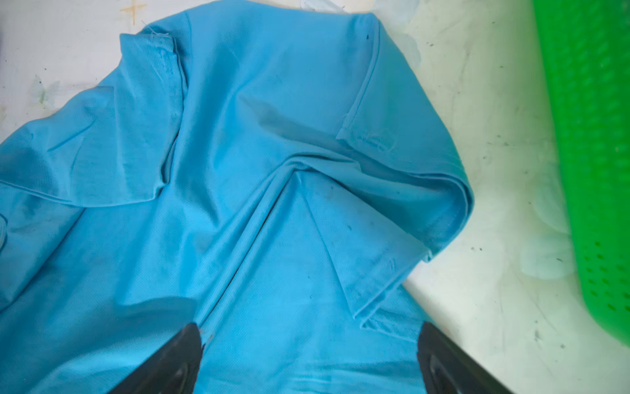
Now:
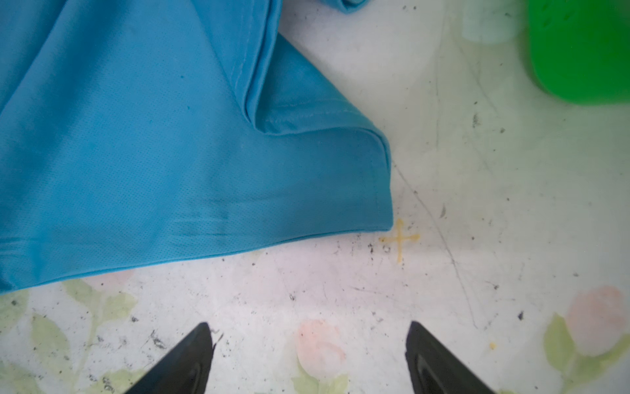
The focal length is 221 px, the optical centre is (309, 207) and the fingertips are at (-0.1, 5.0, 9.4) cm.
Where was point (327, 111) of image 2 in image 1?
[415, 331]
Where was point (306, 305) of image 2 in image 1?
out of view
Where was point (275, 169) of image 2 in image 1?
[369, 351]
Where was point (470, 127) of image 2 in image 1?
[532, 339]
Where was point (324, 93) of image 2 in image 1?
[413, 314]
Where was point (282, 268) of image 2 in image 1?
out of view
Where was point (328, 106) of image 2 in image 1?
[415, 327]
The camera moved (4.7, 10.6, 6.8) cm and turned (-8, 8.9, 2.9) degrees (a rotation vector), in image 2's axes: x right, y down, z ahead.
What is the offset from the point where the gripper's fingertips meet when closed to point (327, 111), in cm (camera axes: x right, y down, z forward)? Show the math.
In image 1: (415, 331)
Lens distortion: small, but non-square pixels can throw off triangulation
Depth ≈ 12.6 cm
Right of the camera ≈ 1.1 cm
Down from the camera ≈ -5.1 cm
From the fingertips = (right, down, depth) - fingertips = (1.1, -5.1, 12.6) - (-0.1, 5.0, 9.4) = (1.2, -10.1, 3.2) cm
Would closing now pinch that exact spot? no
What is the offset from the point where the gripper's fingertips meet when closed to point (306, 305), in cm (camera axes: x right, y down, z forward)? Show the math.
In image 1: out of view, so can't triangulate
Depth ≈ 15.0 cm
Right of the camera ≈ -0.2 cm
Down from the camera ≈ 6.2 cm
From the fingertips = (right, down, depth) - fingertips = (-0.2, 6.2, 15.0) - (-0.1, 5.0, 9.4) = (-0.1, 1.2, 5.6) cm
Would closing now pinch that exact spot? no
